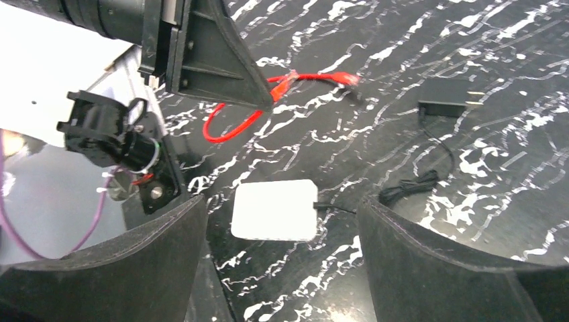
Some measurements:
* **fingertip distance (the white-grey box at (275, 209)):** 8.1 inches.
